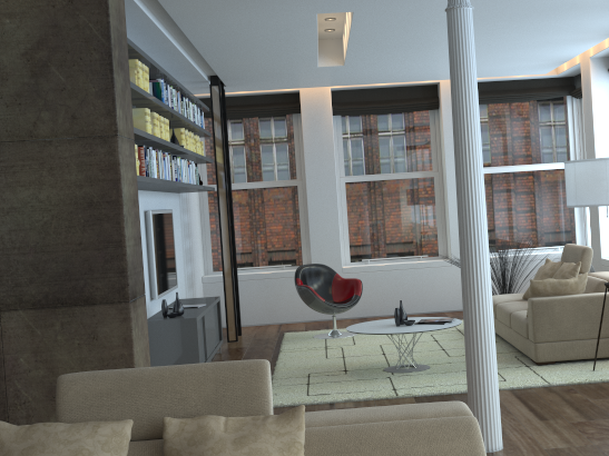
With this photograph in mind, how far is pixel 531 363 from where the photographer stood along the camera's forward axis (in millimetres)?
8444

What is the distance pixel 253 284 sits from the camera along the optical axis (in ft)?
42.1

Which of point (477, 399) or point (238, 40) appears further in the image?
point (238, 40)

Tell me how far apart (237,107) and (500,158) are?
11.7ft

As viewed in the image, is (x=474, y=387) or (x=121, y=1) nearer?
(x=474, y=387)

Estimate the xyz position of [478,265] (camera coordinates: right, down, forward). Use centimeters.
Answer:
(101, 22, 569)

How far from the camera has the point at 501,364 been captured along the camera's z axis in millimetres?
8475

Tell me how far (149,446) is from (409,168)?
32.2 ft

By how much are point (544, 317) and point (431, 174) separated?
16.6 ft

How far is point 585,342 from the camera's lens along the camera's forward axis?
325 inches

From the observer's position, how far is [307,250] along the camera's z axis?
13.1 metres

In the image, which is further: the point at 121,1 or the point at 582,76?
the point at 582,76

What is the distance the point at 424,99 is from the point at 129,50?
22.1 feet

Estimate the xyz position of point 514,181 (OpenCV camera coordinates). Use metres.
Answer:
(2.82, -0.62, 13.06)

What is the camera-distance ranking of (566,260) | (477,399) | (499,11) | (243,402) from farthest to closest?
(566,260)
(499,11)
(477,399)
(243,402)

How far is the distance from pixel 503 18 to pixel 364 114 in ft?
15.6

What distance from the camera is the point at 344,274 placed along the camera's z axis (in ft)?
42.0

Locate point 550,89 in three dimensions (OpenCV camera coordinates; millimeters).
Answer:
(3266, -1842, 12912)

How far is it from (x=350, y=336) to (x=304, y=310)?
6.27 feet

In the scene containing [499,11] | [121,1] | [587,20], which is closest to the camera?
[121,1]

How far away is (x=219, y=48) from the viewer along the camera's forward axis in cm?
911

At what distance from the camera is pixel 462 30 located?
5.67 meters

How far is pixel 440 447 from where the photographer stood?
3.56 metres
